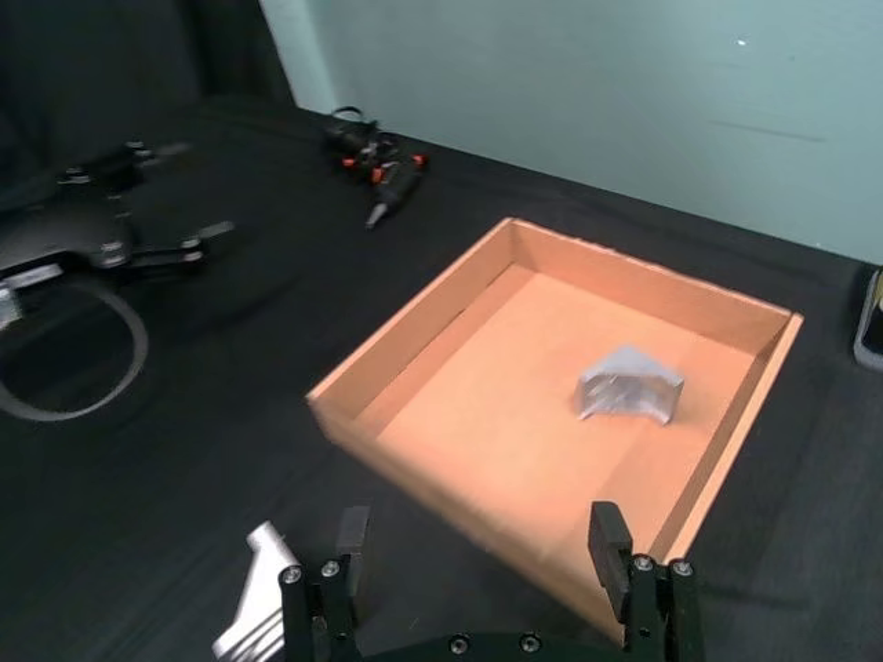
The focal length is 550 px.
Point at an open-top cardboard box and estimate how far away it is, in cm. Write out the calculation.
Pixel: (451, 400)
Edges: (429, 285), (719, 485)
Span in pixels = √((719 − 429)² + (485 − 285)²) = 352 px
True span ≈ 20.1 cm
Distance from the camera = focal length × true span ÷ span in pixels = 550 × 20.1 ÷ 352 = 31.4 cm
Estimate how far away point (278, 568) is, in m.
0.241
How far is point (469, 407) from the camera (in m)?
0.333
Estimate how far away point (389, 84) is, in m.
0.962
